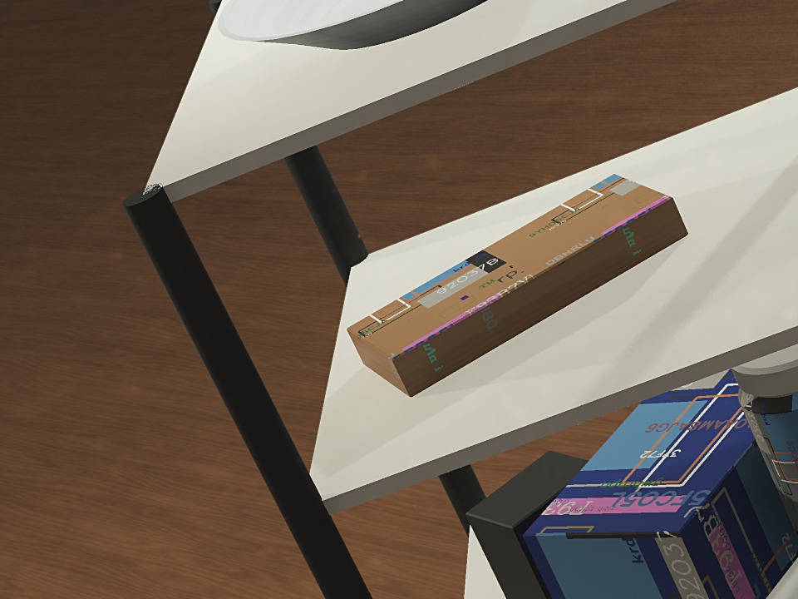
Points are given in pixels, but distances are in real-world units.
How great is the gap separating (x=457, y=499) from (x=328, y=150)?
5.812ft

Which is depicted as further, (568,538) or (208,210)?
(208,210)

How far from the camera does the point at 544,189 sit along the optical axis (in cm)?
133.0

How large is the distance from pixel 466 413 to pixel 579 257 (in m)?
0.099

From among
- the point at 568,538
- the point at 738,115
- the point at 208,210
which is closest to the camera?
the point at 568,538

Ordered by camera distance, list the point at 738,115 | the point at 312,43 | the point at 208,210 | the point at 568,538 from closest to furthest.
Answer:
1. the point at 312,43
2. the point at 568,538
3. the point at 738,115
4. the point at 208,210

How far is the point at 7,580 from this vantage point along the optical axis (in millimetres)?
2416

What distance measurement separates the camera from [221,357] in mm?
1080

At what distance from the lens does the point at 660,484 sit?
1.201 metres

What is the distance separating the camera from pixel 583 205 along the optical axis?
122.8cm

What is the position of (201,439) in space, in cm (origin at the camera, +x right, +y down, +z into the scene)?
(-18.5, 13.2, 251.6)

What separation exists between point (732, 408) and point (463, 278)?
5.56 inches

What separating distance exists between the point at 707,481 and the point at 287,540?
1.085 m

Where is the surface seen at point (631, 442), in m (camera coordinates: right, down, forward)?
(0.109, 0.067, 1.251)

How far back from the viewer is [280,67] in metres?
1.143

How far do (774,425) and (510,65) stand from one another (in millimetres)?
213

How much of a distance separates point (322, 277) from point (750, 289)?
166.6 cm

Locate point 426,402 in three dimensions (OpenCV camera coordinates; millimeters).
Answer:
(12, 44, 1158)

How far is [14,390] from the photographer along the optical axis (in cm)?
286.6

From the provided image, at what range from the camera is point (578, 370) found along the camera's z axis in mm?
1120

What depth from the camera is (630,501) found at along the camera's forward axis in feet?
3.934
